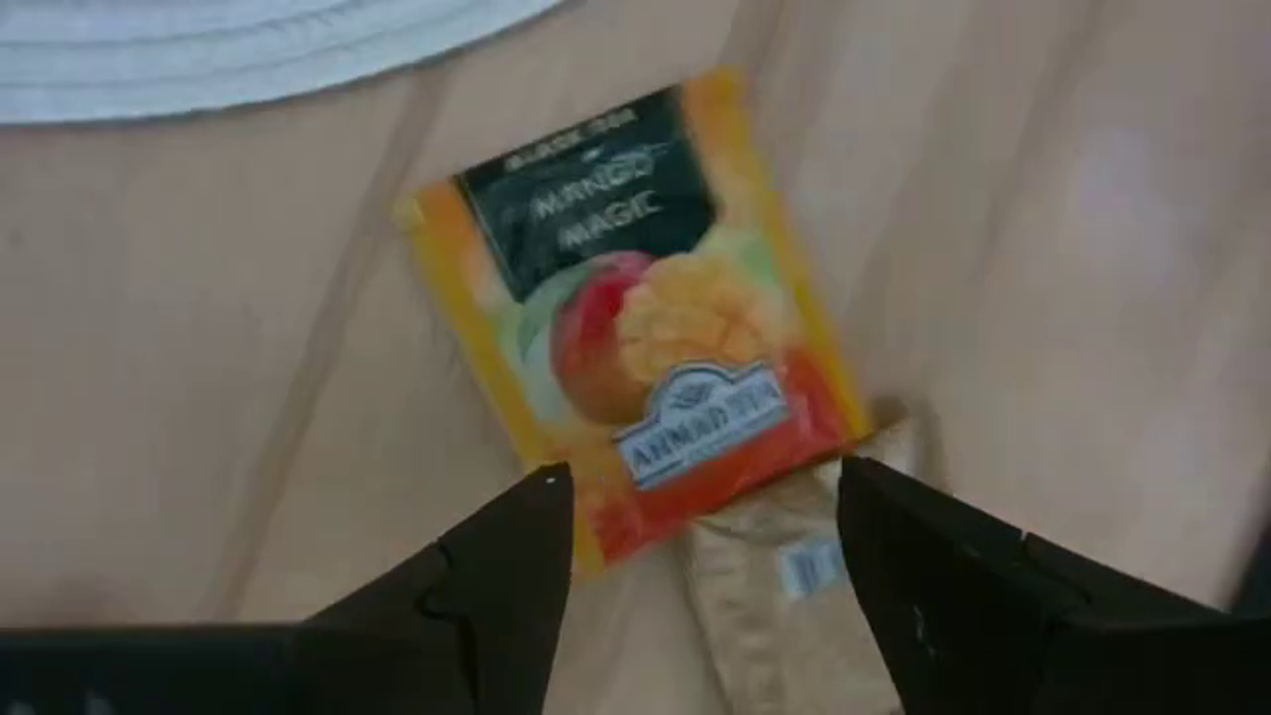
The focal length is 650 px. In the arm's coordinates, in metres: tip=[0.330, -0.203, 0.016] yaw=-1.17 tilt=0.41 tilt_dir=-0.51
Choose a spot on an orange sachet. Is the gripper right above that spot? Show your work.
Orange sachet: pixel (636, 378)
Spot straight below the gripper: (672, 458)
Error right in the picture ≈ -0.006 m
Error up in the picture ≈ 0.016 m
Picture right, in the arm's axes = (cos(yaw), sin(yaw)) = (cos(-1.17), sin(-1.17)) = (0.390, -0.921)
Picture up, in the arm's axes = (-sin(yaw), cos(yaw)) = (0.921, 0.390)
Move = error right × picture right + error up × picture up = -0.006 × (0.390, -0.921) + 0.016 × (0.921, 0.390) = (0.012, 0.012) m
Goal = tip + move = (0.330, -0.203) + (0.012, 0.012) = (0.342, -0.191) m
Distance to move = √(0.012² + 0.012²) = 0.017 m
Lined up (within 0.02 m)? 0.017 < 0.02, so yes
